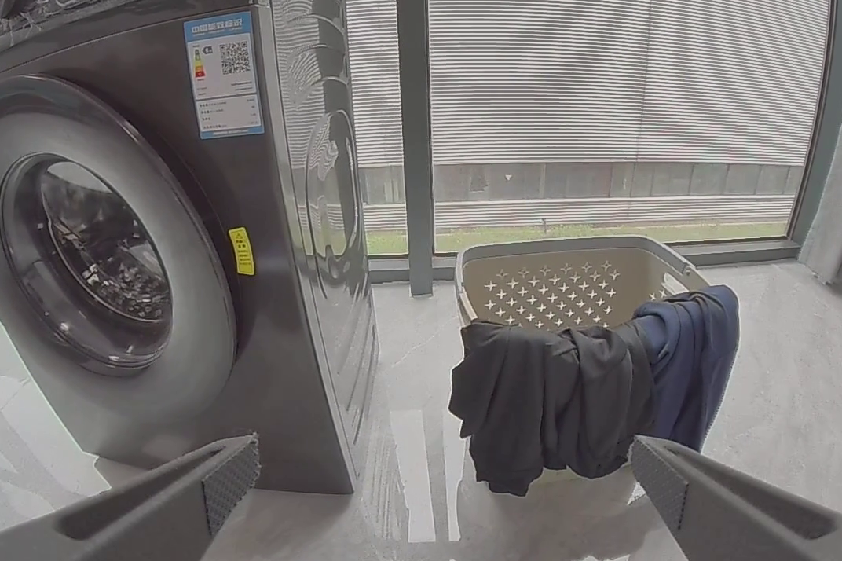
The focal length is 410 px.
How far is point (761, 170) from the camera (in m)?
1.222
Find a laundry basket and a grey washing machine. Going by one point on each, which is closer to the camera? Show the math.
Laundry basket: at (556, 284), depth ≈ 72.6 cm
Grey washing machine: at (143, 117), depth ≈ 33.7 cm
Comparison: 33.7 < 72.6
Closer: grey washing machine
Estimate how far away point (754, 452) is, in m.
0.609
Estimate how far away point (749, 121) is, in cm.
114.5
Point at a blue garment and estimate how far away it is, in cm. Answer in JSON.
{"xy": [687, 331], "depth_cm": 46.6}
